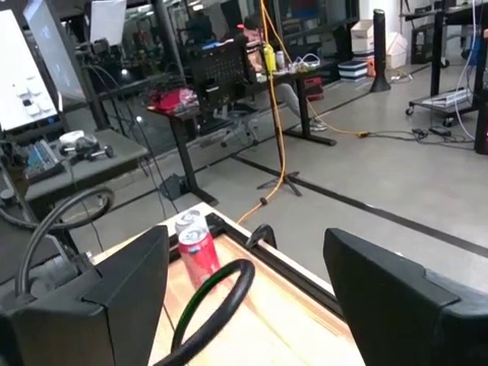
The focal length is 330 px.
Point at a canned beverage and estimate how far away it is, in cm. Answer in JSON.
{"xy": [198, 253], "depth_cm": 60.1}
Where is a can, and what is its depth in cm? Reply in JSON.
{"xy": [280, 54], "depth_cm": 317.6}
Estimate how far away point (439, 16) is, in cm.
321.6
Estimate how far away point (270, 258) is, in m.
0.682
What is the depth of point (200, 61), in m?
2.318
